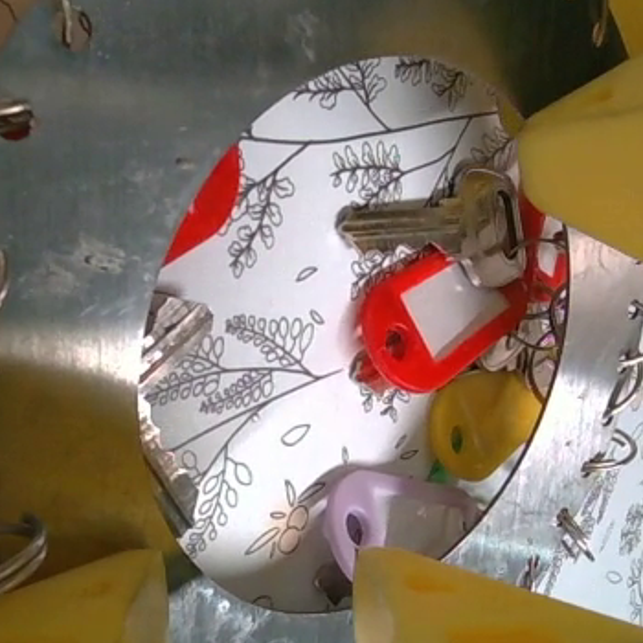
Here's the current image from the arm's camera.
For someone being photographed and looking back at this camera, is the red tag at (432, 316) on their right or left? Answer: Left.
If you guide a person facing the camera toward the yellow tag at (487, 423) by clock directions, with 12 straight ahead, is it closer to 9 o'clock or 3 o'clock? Answer: 9 o'clock.
